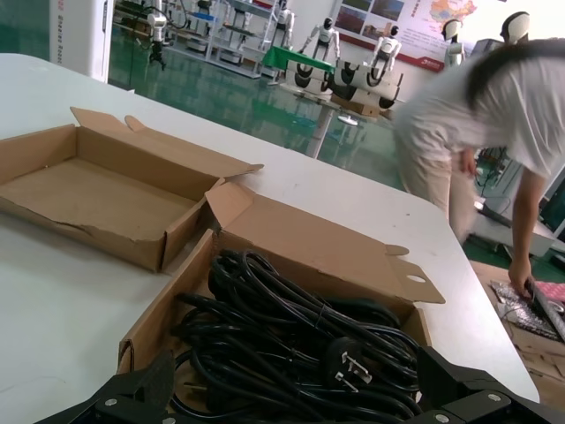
The surface at (94,109) and the surface at (15,248) sit about 0.475 meters from each other.
In the real scene, the surface at (244,234) and the surface at (108,357) are separated by 0.182 meters, point to point.
Looking through the camera, the surface at (244,234) is about 0.400 meters away.
The estimated depth of the surface at (473,246) from the camera is 2.688 meters.
Relative to the camera, the surface at (18,264) sits at a depth of 0.328 meters.
